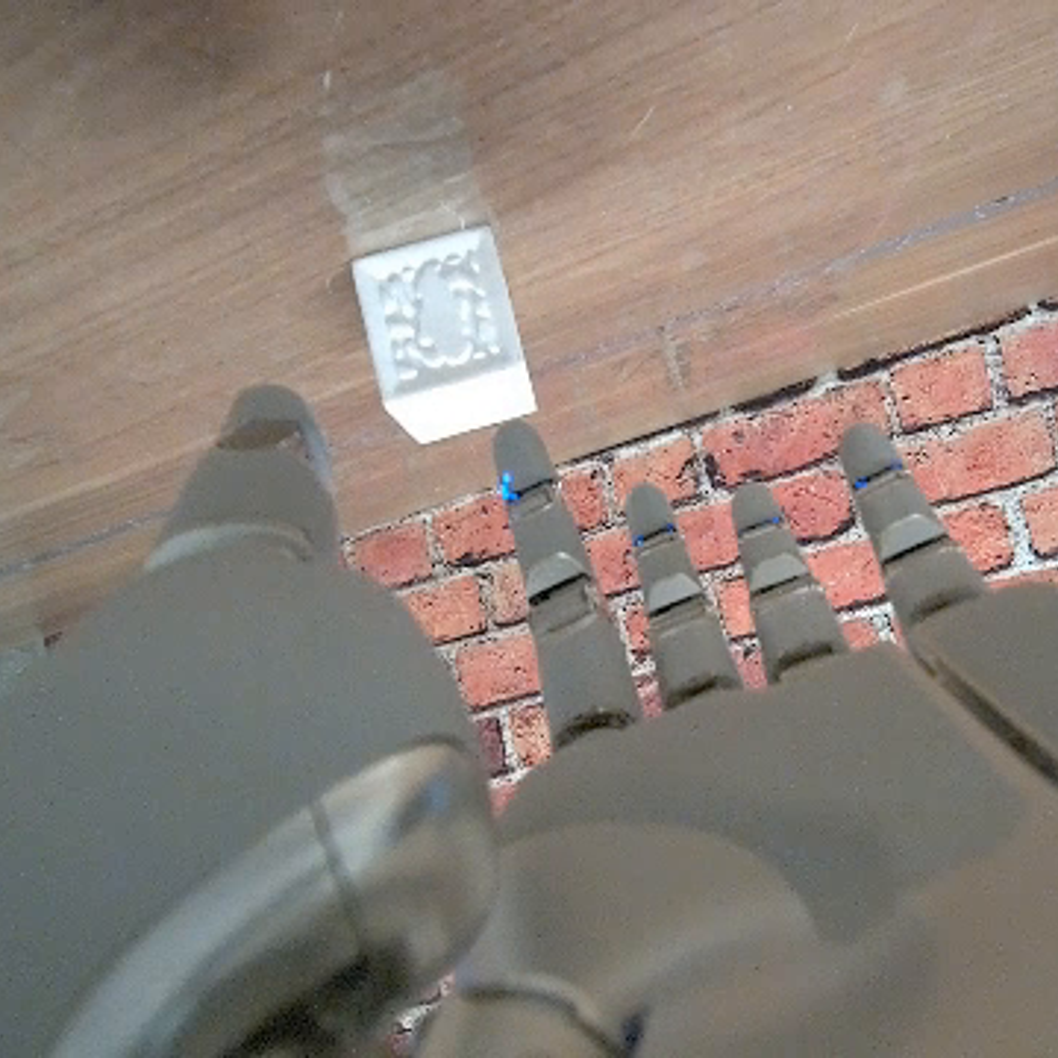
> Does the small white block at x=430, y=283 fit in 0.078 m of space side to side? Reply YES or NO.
YES
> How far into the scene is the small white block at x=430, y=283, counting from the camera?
~0.239 m
